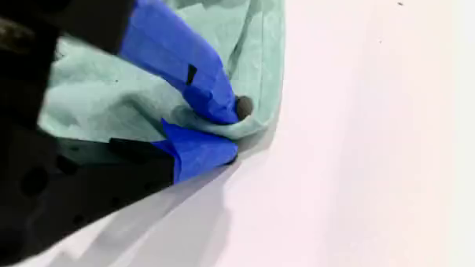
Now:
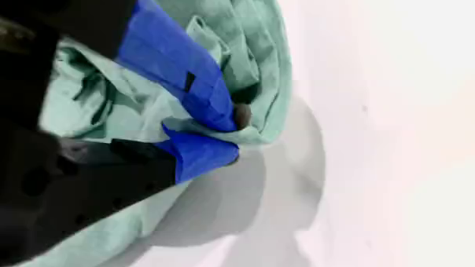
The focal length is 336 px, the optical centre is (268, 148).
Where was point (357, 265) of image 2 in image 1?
out of view
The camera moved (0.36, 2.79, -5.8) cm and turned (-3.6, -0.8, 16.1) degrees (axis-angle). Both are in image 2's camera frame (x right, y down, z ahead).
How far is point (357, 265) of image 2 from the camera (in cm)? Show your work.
Same point in image 1: out of view, so can't triangulate
Depth ~ 15.1 cm
